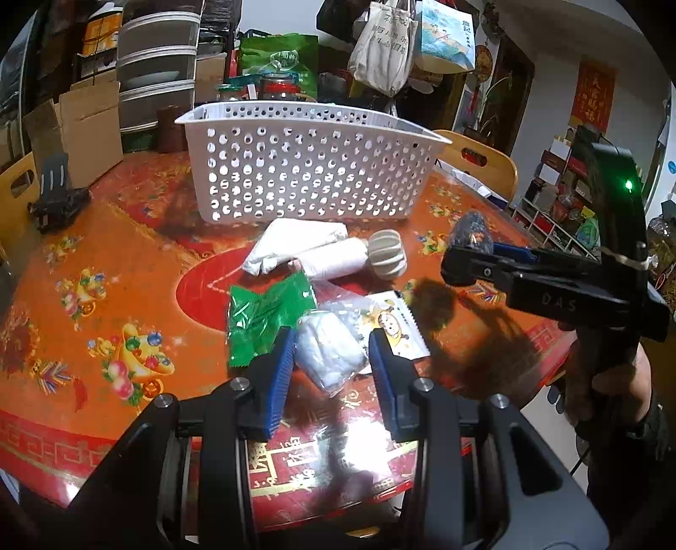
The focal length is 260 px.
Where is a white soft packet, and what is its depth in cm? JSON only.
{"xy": [329, 354], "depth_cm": 10.7}
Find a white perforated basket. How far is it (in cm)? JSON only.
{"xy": [261, 159], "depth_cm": 22.4}
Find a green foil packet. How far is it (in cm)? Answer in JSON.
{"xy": [257, 317], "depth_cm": 17.2}
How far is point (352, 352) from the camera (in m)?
0.11
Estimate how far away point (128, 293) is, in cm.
18.0
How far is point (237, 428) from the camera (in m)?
0.06
